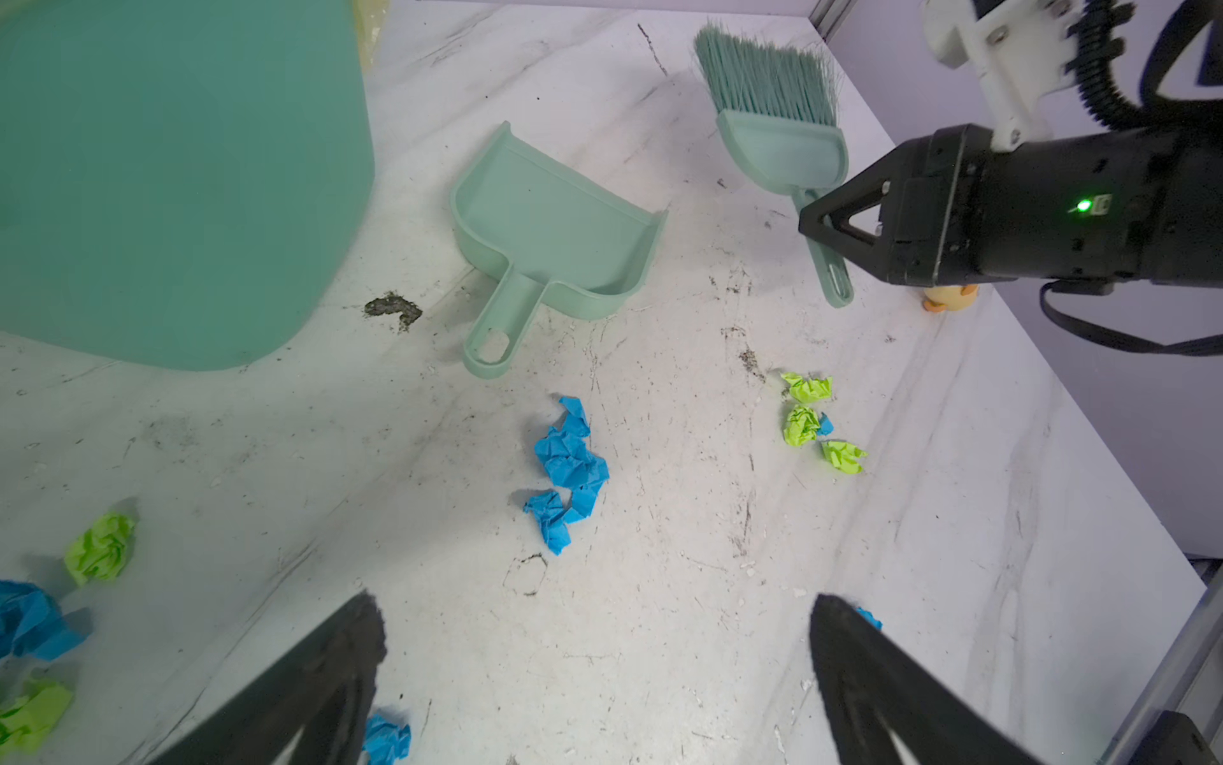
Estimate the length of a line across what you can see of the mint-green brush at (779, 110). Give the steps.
True span ≈ 12.0 cm
Edge pixels: (759, 43), (807, 203)
Span in the image = √((807 − 759)² + (203 − 43)²) = 167 px
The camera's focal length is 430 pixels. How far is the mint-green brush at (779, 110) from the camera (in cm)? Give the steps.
Distance = focal length × true span / span in the image = 430 × 12.0 / 167 = 30.9 cm
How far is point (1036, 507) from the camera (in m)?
0.364
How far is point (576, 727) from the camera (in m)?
0.218
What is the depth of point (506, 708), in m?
0.213
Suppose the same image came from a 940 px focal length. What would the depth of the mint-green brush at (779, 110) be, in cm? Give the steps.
Distance = focal length × true span / span in the image = 940 × 12.0 / 167 = 67.5 cm
